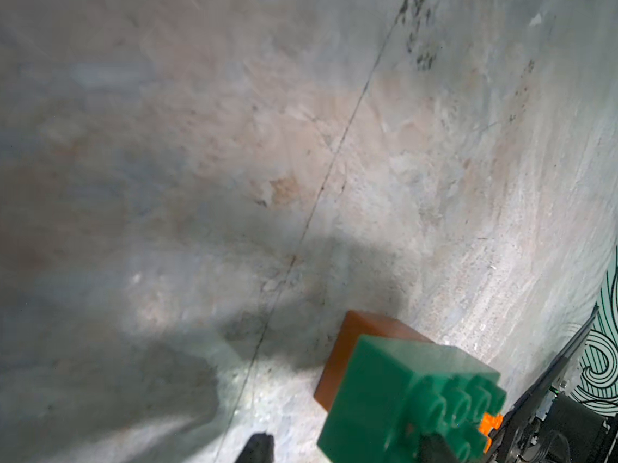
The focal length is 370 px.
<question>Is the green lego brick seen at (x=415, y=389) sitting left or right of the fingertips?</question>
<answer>right</answer>
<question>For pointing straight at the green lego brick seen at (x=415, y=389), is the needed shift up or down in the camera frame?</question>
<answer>up</answer>
